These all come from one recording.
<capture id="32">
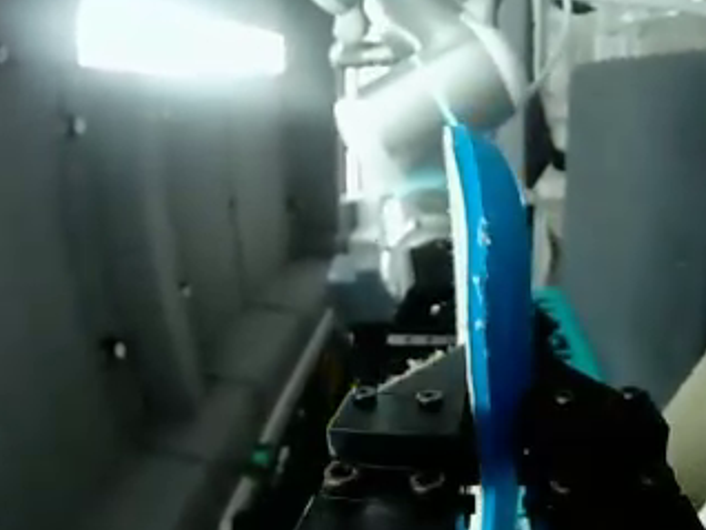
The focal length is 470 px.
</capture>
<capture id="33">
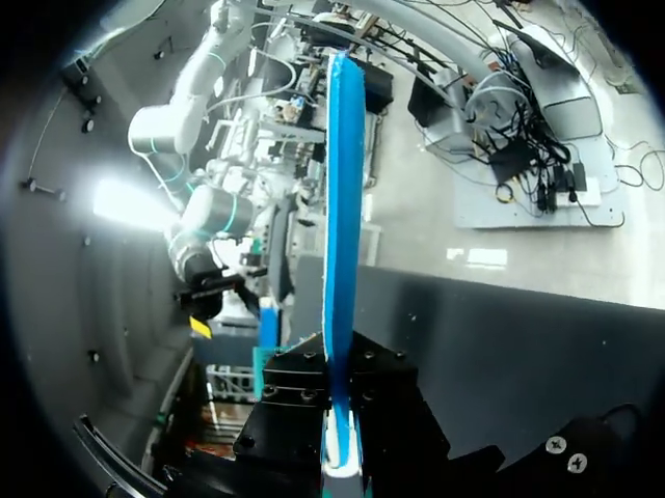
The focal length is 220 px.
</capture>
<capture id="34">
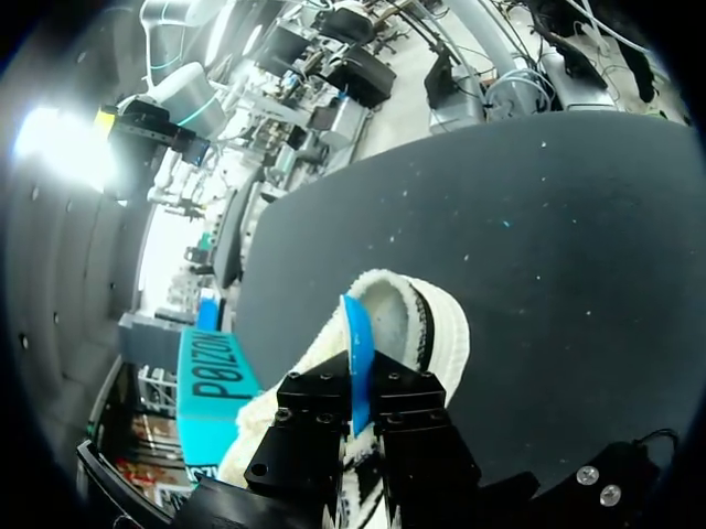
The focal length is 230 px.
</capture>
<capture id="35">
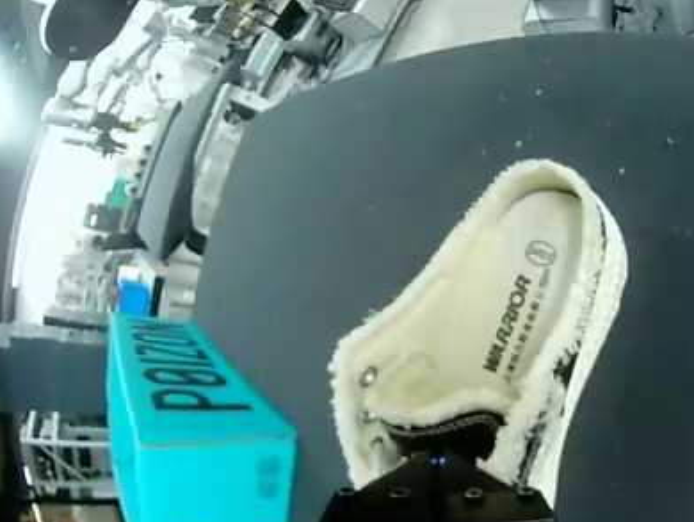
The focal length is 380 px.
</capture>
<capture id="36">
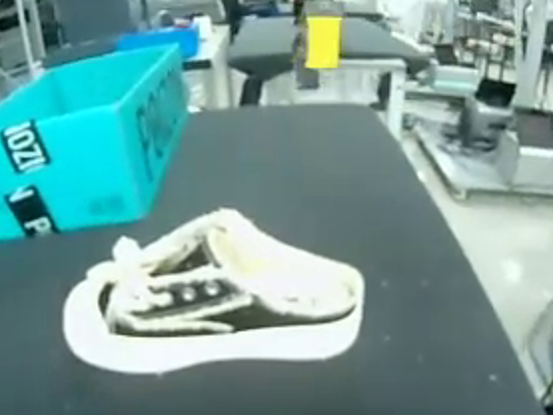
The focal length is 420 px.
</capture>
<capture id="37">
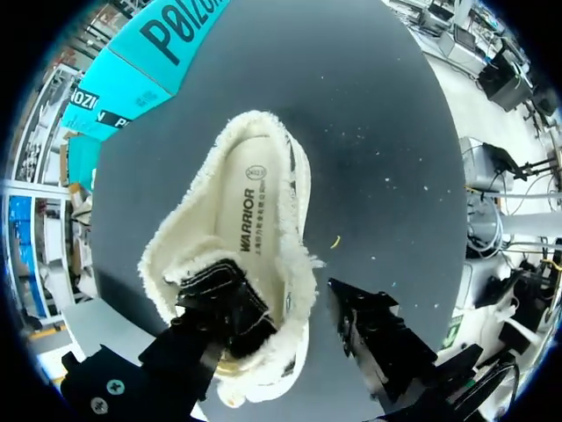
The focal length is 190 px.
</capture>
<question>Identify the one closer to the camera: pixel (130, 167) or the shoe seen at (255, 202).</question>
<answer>the shoe seen at (255, 202)</answer>
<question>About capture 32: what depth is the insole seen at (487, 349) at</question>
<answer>around 0.3ft</answer>
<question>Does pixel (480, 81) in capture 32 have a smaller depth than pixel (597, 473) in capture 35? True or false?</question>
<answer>false</answer>
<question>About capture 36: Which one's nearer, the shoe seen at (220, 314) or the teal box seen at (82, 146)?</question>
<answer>the shoe</answer>
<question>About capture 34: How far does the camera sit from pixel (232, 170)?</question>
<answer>around 10.7ft</answer>
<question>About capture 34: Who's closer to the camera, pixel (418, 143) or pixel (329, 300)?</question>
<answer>pixel (418, 143)</answer>
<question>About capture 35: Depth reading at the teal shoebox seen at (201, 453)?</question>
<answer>around 0.9ft</answer>
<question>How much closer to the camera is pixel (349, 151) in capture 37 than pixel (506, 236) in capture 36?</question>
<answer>4.9ft</answer>
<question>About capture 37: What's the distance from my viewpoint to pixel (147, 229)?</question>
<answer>around 0.7ft</answer>
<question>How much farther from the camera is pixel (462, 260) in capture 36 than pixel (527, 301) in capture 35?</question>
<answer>0.9ft</answer>
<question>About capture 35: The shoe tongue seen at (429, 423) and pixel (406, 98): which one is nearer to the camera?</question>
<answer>the shoe tongue seen at (429, 423)</answer>
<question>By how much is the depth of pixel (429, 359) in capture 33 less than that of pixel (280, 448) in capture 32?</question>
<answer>11.3ft</answer>
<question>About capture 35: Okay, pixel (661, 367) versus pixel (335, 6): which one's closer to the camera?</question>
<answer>pixel (661, 367)</answer>
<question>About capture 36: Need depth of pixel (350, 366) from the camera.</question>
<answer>around 1.1ft</answer>
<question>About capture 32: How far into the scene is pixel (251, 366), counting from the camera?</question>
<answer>around 13.1ft</answer>
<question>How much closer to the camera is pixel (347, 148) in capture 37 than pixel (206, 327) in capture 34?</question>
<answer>3.3ft</answer>
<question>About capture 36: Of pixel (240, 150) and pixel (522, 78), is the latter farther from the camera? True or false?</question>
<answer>true</answer>
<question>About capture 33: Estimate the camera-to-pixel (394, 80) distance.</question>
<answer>around 5.2ft</answer>
